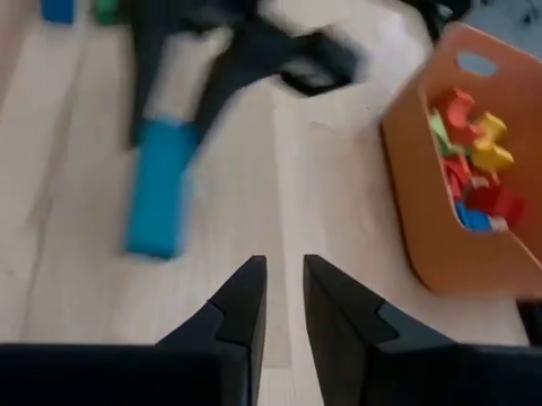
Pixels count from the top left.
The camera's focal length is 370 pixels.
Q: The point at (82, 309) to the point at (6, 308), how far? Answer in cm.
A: 4.5 centimeters.
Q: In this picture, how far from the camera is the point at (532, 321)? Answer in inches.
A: 16.6 inches.
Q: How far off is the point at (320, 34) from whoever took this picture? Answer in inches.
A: 7.9 inches.
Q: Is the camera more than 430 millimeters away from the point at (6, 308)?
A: No.
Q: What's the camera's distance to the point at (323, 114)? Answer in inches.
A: 16.7 inches.
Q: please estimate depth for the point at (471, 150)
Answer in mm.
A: 458 millimeters.
